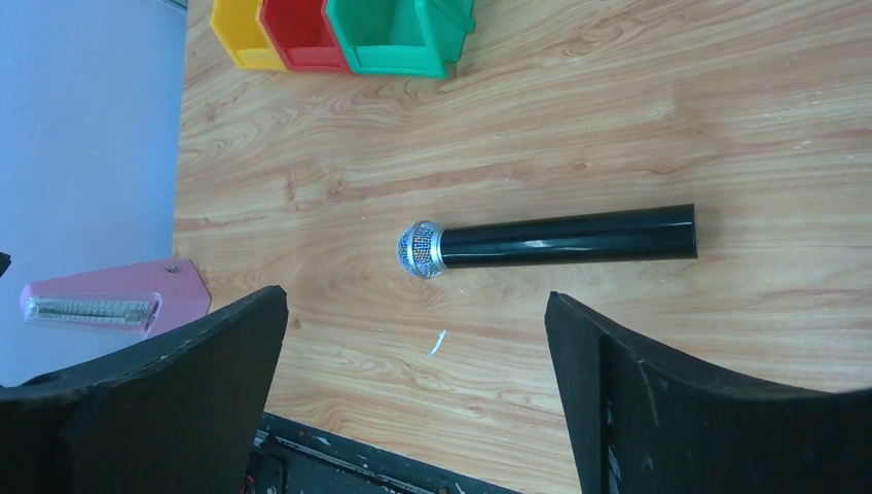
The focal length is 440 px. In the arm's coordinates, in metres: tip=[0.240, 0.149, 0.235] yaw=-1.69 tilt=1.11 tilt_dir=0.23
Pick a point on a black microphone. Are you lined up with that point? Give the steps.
Black microphone: at (643, 234)
Going straight down, the gripper lands at: (600, 297)
Offset right in the image ≈ 0.039 m
Offset up in the image ≈ 0.040 m
Image right, in the arm's axes = (cos(yaw), sin(yaw)) = (cos(-1.69), sin(-1.69)) = (-0.119, -0.993)
Image up, in the arm's axes = (-sin(yaw), cos(yaw)) = (0.993, -0.119)
Move = offset right × image right + offset up × image up = 0.039 × (-0.119, -0.993) + 0.040 × (0.993, -0.119) = (0.035, -0.043) m
New position = tip + move = (0.240, 0.149) + (0.035, -0.043) = (0.275, 0.106) m
Length of the move = √(0.035² + (-0.043)²) = 0.055 m
Lined up (within 0.02 m)? 0.055 ≥ 0.02, so no
